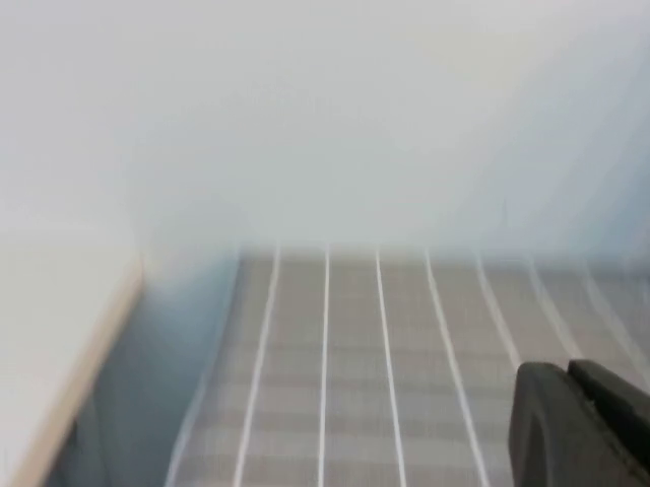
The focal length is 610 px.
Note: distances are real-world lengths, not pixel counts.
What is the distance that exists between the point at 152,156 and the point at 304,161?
0.436 ft

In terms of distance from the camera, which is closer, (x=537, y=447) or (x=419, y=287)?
(x=537, y=447)

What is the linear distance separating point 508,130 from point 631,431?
483 millimetres

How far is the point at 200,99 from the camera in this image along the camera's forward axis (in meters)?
0.518

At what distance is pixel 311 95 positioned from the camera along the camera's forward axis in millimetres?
518

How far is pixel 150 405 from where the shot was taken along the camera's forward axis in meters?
0.663

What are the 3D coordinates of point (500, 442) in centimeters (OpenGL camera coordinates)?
(11.7, -12.6, -40.6)

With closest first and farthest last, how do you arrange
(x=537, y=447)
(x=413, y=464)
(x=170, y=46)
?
1. (x=537, y=447)
2. (x=413, y=464)
3. (x=170, y=46)

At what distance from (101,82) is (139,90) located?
0.103 ft

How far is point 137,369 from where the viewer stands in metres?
0.644

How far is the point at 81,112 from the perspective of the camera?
0.522m

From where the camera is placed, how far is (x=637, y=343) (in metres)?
0.516

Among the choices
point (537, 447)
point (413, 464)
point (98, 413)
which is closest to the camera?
point (537, 447)

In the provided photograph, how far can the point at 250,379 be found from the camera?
445 millimetres

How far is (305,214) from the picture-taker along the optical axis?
0.570m

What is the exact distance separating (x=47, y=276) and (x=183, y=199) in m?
0.143

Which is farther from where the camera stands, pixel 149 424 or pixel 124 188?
pixel 149 424

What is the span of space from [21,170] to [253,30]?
9.53 inches

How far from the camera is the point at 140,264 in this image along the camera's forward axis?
59.1 cm

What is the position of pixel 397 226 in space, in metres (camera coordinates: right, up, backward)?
(0.072, 0.023, -0.577)

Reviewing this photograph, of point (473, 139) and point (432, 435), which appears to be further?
point (473, 139)

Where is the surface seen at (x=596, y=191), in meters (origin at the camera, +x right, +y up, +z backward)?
(0.253, 0.055, -0.567)

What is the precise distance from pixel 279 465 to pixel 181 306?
274mm
